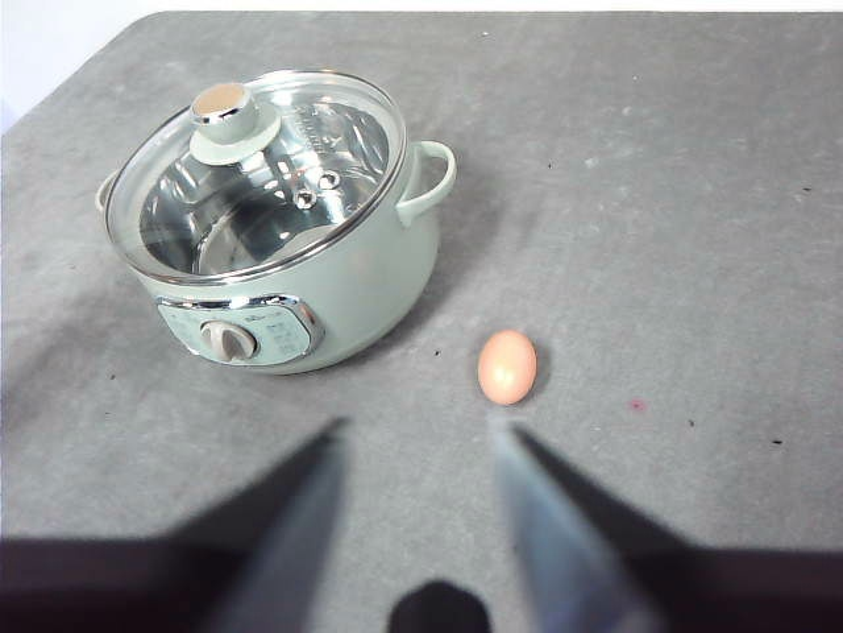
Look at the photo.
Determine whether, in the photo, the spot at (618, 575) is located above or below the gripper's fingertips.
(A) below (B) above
A
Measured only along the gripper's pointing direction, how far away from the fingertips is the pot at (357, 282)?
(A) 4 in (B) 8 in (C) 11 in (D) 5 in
C
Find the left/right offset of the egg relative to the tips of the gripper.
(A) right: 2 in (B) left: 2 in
A
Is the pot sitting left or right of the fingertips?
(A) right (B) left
B
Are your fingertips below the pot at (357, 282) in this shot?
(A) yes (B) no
A
